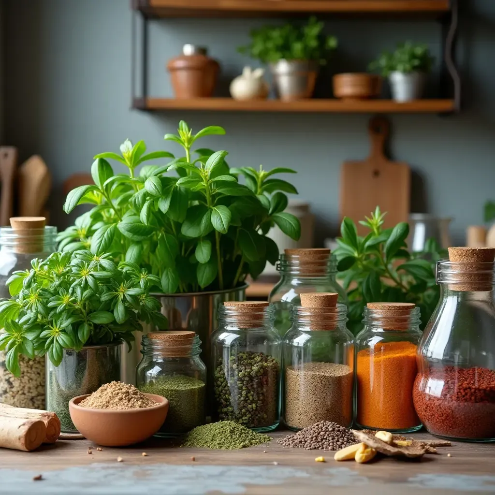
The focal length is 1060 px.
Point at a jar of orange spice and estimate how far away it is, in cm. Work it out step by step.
Location: (387, 368)
Edge pixels: (384, 429), (390, 302)
Size in pixels = sqrt((390 - 384)**2 + (429 - 302)**2) = 127 px
Physical size ~ 15.2 cm
Depth = focal length * physical size / size in pixels = 1060 * 15.2 / 127 = 126.9 cm
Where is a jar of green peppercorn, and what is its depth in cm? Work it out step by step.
Location: (247, 365)
Edge pixels: (244, 302), (250, 428)
Size in pixels = sqrt((250 - 244)**2 + (428 - 302)**2) = 126 px
Physical size ~ 15.1 cm
Depth = focal length * physical size / size in pixels = 1060 * 15.1 / 126 = 127.0 cm
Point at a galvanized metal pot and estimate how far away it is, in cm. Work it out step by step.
Location: (184, 320)
Edge pixels: (122, 363), (246, 285)
Size in pixels = sqrt((246 - 122)**2 + (363 - 285)**2) = 146 px
Physical size ~ 18.5 cm
Depth = focal length * physical size / size in pixels = 1060 * 18.5 / 146 = 134.3 cm
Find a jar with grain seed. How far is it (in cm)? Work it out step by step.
Location: (317, 364)
Edge pixels: (315, 422), (321, 292)
Size in pixels = sqrt((321 - 315)**2 + (422 - 292)**2) = 130 px
Physical size ~ 15.6 cm
Depth = focal length * physical size / size in pixels = 1060 * 15.6 / 130 = 127.2 cm
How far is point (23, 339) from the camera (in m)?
1.24
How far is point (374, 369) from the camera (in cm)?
126.7
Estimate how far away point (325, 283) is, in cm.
138.9
